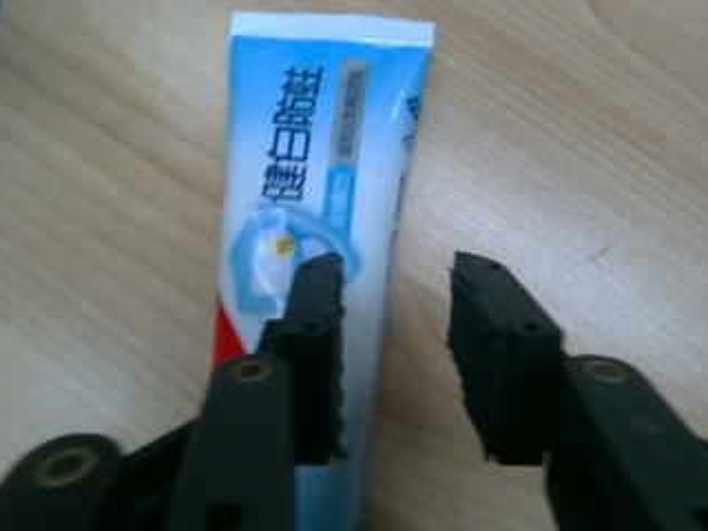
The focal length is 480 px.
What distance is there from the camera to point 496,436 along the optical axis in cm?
7.7

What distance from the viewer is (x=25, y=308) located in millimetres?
148

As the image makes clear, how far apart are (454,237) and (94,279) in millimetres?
110

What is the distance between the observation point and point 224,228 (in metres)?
0.131

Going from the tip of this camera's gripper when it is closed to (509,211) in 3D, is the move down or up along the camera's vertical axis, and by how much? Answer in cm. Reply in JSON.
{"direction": "up", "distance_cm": 2.2}

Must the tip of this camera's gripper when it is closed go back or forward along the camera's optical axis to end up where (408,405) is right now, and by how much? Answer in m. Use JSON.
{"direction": "forward", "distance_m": 0.024}

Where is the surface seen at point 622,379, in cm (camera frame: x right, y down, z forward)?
(3.9, 1.6, 6.9)

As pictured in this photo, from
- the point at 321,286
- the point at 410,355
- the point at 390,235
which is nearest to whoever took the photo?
the point at 321,286

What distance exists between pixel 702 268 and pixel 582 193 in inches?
1.50

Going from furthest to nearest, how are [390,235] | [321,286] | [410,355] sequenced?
[410,355] > [390,235] > [321,286]

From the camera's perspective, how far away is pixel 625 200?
0.136 meters

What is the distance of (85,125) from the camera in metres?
0.151

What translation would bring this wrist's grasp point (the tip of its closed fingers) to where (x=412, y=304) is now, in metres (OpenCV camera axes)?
(0.008, 0.005, 0.027)

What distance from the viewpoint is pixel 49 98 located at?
153mm

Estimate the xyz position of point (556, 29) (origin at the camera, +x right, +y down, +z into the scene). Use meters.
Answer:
(0.060, -0.070, 0.142)

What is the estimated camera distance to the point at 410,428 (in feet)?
0.447

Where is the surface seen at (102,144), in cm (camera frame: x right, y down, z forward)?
(-7.9, -3.8, 15.0)

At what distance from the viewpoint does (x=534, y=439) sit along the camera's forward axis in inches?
3.03

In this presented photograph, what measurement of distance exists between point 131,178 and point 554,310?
132mm

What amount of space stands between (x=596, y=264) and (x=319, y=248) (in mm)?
80

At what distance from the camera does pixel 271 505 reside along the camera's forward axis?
48mm

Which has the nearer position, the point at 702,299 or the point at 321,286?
the point at 321,286

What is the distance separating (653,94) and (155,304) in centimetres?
15.9

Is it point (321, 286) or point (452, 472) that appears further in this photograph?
point (452, 472)

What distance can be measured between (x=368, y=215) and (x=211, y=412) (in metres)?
0.070

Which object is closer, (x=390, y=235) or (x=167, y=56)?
(x=390, y=235)

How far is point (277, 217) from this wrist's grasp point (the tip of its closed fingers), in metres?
0.038
